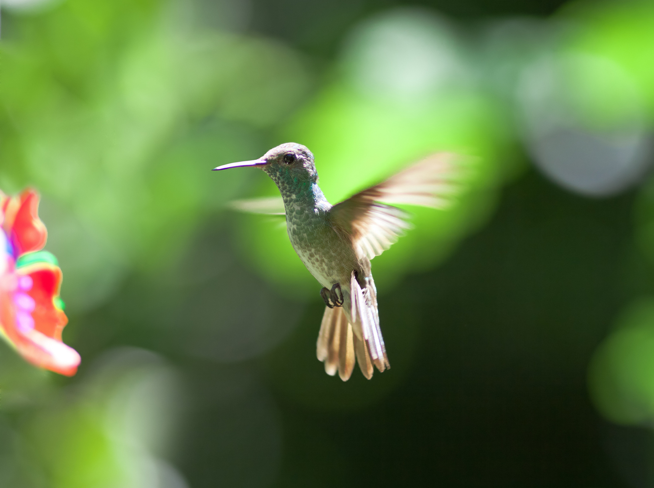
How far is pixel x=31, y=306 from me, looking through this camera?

approx. 30.5 centimetres

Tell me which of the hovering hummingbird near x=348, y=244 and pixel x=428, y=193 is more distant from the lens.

the hovering hummingbird near x=348, y=244

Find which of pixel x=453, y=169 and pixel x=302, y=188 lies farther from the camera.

pixel x=302, y=188

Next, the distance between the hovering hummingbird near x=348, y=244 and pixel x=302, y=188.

approx. 2.9 centimetres

